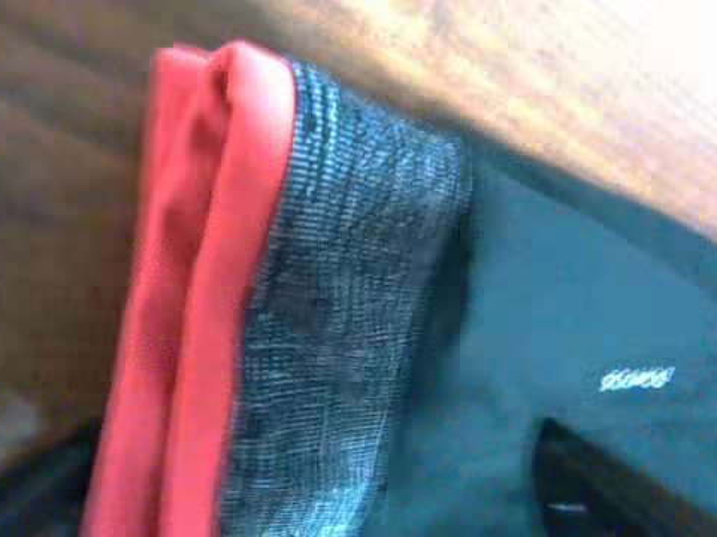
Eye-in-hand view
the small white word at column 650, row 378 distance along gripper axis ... 8.3 centimeters.
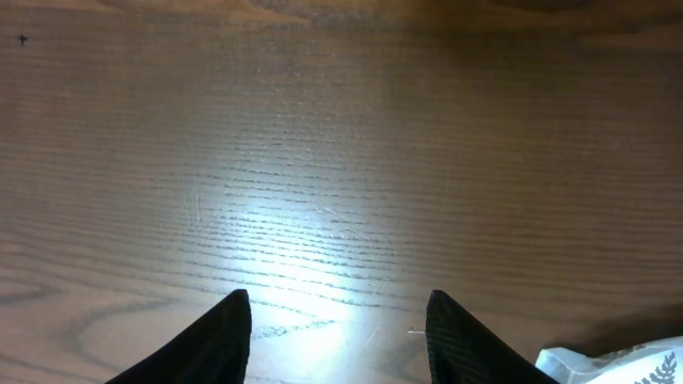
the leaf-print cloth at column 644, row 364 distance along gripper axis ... 7.2 centimeters.
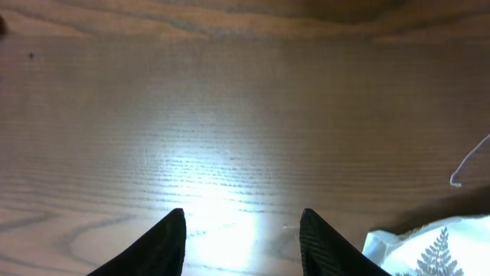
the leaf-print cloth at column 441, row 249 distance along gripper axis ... 10.0 centimeters.
